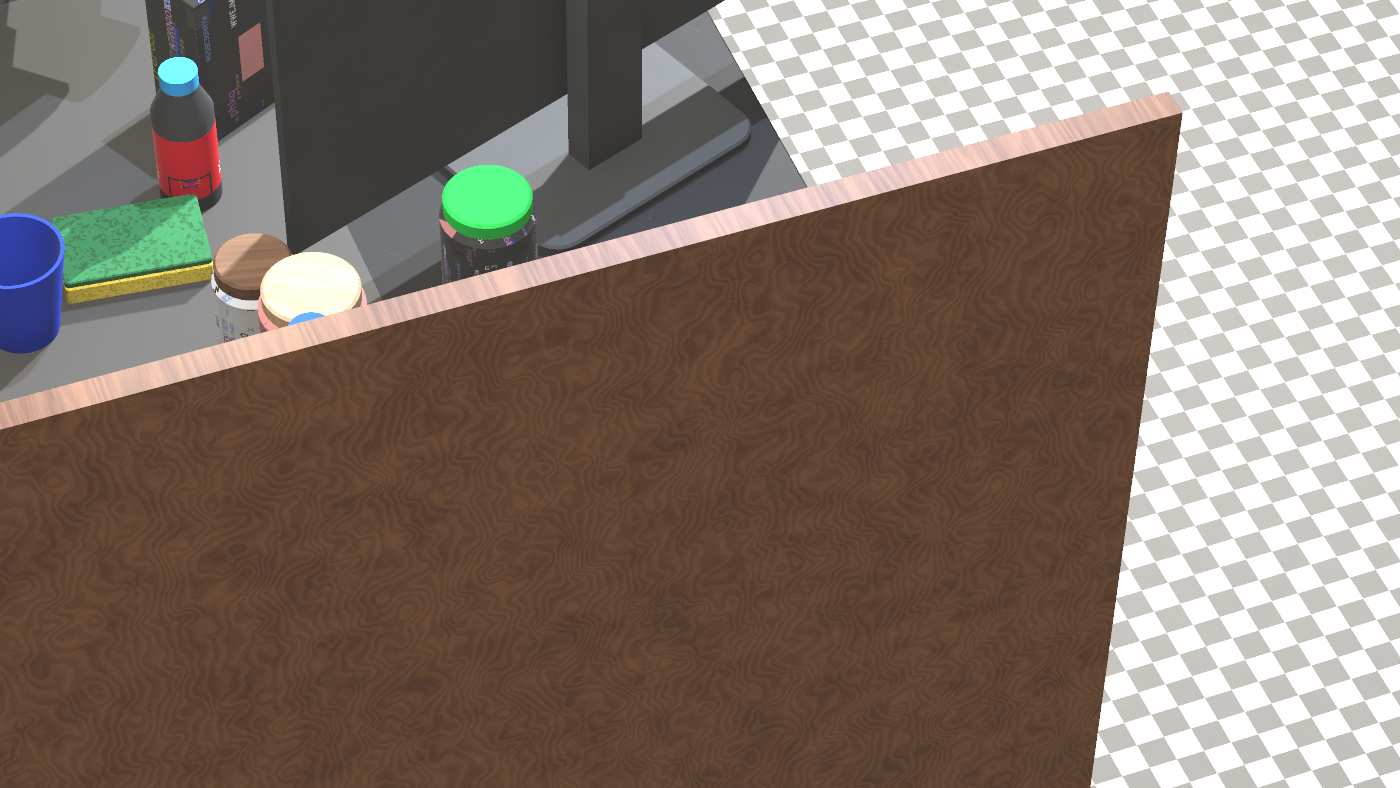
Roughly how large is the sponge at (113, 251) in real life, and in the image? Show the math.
True size ≈ 11.0 cm
Opposite edges: (64, 260), (206, 235)
Size in pixels = √((206 - 64)² + (260 - 235)²) = 144 px
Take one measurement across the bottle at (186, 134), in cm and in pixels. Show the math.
True size ≈ 4.9 cm
Opposite edges: (153, 138), (216, 131)
Size in pixels = √((216 - 153)² + (138 - 131)²) = 63 px
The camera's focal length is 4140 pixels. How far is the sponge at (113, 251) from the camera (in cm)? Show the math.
Distance = focal length × true size / size in pixels = 4140 × 11.0 / 144 = 316.2 cm
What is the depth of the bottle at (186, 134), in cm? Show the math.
Distance = focal length × true size / size in pixels = 4140 × 4.9 / 63 = 322.0 cm
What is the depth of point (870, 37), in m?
4.76
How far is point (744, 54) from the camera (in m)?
4.74
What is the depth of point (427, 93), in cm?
310.1
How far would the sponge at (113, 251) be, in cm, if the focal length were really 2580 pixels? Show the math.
Distance = focal length × true size / size in pixels = 2580 × 11.0 / 144 = 197.1 cm
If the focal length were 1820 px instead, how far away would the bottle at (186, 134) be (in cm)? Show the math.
Distance = focal length × true size / size in pixels = 1820 × 4.9 / 63 = 141.6 cm
